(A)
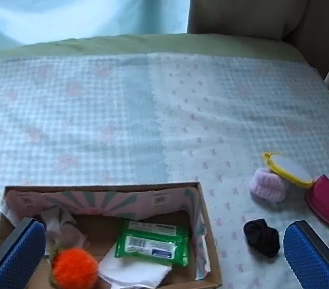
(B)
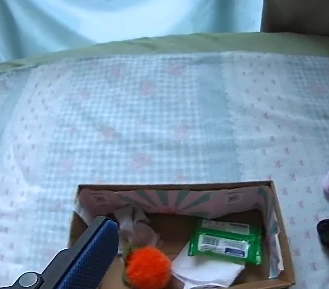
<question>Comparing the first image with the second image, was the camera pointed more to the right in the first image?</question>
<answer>yes</answer>
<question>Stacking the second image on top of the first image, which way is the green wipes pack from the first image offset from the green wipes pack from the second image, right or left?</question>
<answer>left</answer>
